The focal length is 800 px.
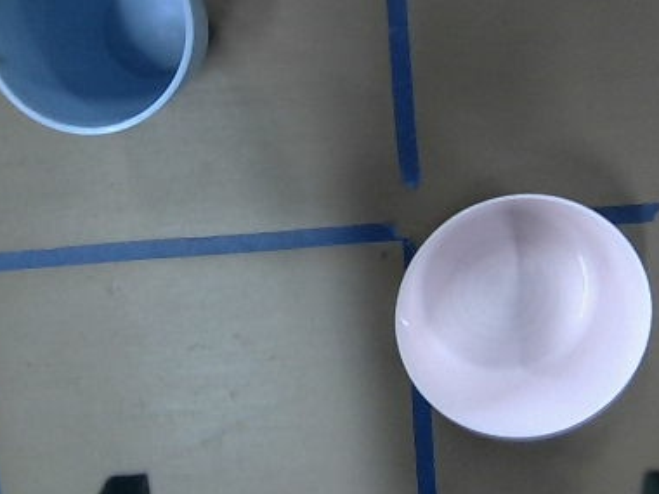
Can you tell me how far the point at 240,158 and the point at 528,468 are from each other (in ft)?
0.753

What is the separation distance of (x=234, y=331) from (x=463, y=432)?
0.135m

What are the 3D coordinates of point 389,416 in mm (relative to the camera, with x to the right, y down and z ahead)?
(32, 91, 439)

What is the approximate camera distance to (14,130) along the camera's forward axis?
1.318ft

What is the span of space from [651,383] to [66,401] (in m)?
0.313

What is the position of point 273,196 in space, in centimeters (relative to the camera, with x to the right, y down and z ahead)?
(-2.9, -2.6, 40.8)

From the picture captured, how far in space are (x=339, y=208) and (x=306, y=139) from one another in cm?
3.9

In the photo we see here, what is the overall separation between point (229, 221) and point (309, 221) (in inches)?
1.61

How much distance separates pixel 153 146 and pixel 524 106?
18.7 cm

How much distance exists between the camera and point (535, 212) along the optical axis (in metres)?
0.382

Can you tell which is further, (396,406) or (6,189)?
(396,406)

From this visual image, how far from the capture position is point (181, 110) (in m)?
0.398

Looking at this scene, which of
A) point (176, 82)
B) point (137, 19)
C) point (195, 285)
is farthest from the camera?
point (195, 285)

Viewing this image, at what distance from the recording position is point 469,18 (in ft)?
1.258

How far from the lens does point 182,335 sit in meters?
0.428

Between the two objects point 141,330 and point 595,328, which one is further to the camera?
point 141,330

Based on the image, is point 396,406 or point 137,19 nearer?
point 137,19

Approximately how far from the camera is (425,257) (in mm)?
397

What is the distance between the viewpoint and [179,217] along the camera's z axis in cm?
41.2

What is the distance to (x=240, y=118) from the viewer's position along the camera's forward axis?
0.398 meters

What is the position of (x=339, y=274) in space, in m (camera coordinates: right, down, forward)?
(0.005, 0.014, 0.418)

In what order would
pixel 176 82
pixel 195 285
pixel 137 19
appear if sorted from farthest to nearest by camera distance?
pixel 195 285 > pixel 137 19 > pixel 176 82

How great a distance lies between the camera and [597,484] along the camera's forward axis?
44.8 cm
